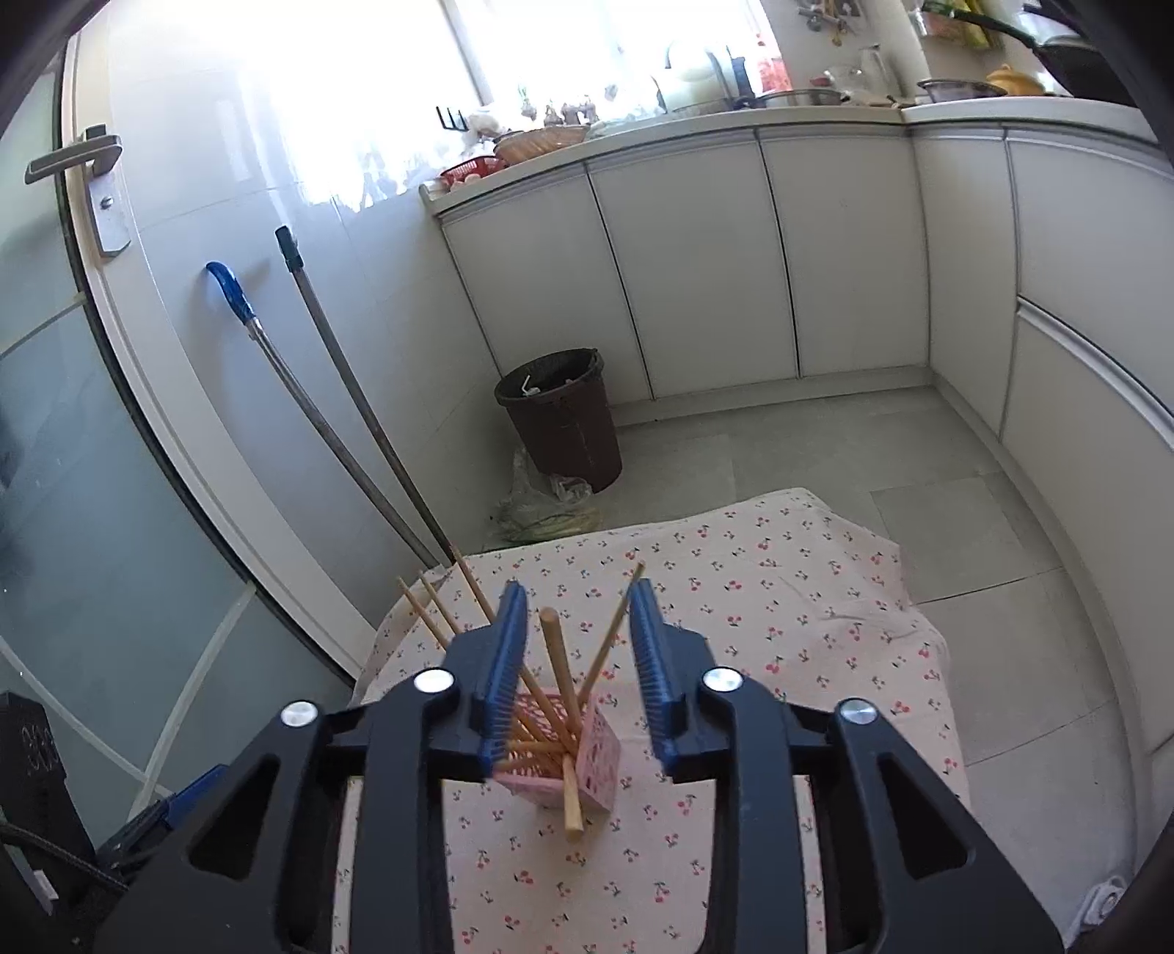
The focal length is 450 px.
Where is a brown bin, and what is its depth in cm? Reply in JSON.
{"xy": [564, 425], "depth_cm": 98.5}
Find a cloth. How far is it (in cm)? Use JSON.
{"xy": [797, 597], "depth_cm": 40.0}
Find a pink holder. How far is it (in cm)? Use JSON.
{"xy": [596, 766], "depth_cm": 28.6}
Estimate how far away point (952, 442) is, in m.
0.820
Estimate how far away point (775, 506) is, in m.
0.510
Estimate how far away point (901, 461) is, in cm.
84.2
